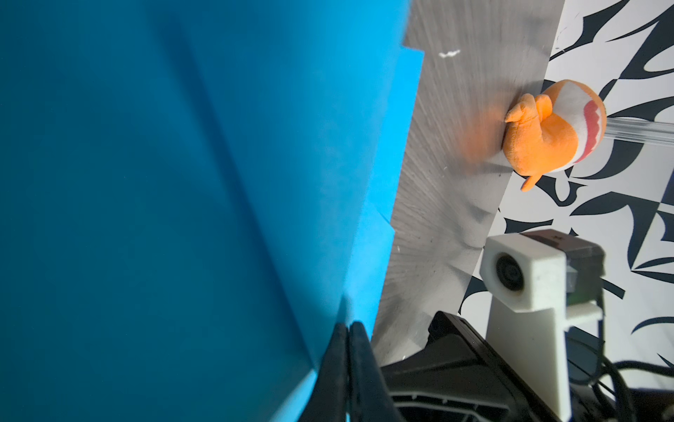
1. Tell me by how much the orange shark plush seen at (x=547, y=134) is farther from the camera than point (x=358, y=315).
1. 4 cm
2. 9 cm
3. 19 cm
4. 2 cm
3
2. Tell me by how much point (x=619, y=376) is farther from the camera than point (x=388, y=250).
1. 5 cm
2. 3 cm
1
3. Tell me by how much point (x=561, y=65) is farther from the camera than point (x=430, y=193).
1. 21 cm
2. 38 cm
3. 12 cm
2
